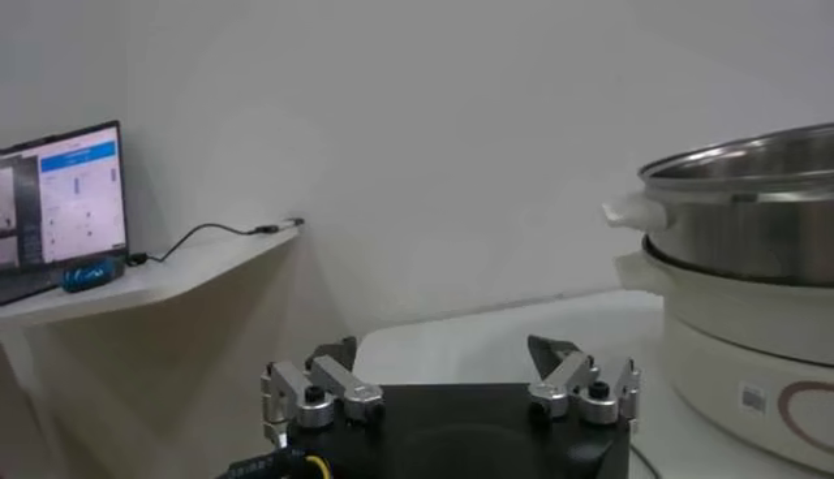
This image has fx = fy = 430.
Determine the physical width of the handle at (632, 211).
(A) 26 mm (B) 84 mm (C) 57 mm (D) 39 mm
C
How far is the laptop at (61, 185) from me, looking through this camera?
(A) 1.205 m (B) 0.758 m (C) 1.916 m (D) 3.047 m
B
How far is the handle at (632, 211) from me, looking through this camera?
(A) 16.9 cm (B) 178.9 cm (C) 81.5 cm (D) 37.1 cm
D
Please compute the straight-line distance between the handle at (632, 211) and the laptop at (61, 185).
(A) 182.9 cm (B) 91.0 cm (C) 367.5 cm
B
